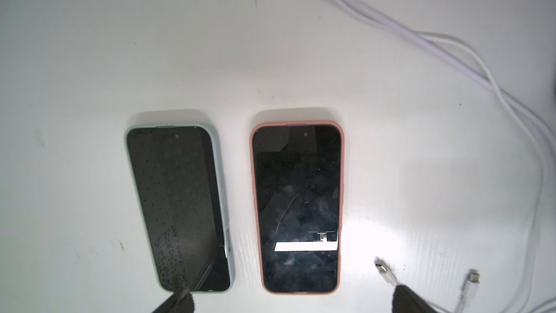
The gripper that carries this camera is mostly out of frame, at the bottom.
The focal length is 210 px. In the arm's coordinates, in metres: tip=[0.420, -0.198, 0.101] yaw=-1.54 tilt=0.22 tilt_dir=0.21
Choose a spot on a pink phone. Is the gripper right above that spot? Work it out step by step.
Pink phone: pixel (297, 208)
Spot straight below the gripper: (298, 220)
Gap right in the image ≈ -0.001 m
Gap up in the image ≈ 0.010 m
Image right, in the arm's axes = (cos(yaw), sin(yaw)) = (cos(-1.54), sin(-1.54)) = (0.031, -1.000)
Image up, in the arm's axes = (-sin(yaw), cos(yaw)) = (1.000, 0.031)
Move = gap right * image right + gap up * image up = -0.001 * (0.031, -1.000) + 0.010 * (1.000, 0.031) = (0.010, 0.001) m
New position = tip + move = (0.420, -0.198) + (0.010, 0.001) = (0.430, -0.197) m
Length of the move = sqrt(0.010^2 + 0.001^2) = 0.010 m
Lined up (within 0.02 m)? 0.010 < 0.02, so yes
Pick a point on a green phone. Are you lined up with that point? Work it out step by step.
Green phone: pixel (178, 208)
Spot straight below the gripper: (298, 220)
Gap right in the image ≈ -0.104 m
Gap up in the image ≈ 0.007 m
Image right, in the arm's axes = (cos(yaw), sin(yaw)) = (cos(-1.54), sin(-1.54)) = (0.031, -1.000)
Image up, in the arm's axes = (-sin(yaw), cos(yaw)) = (1.000, 0.031)
Move = gap right * image right + gap up * image up = -0.104 * (0.031, -1.000) + 0.007 * (1.000, 0.031) = (0.004, 0.104) m
New position = tip + move = (0.420, -0.198) + (0.004, 0.104) = (0.424, -0.094) m
Length of the move = sqrt(0.004^2 + 0.104^2) = 0.104 m
Lined up (within 0.02 m)? 0.104 >= 0.02, so no
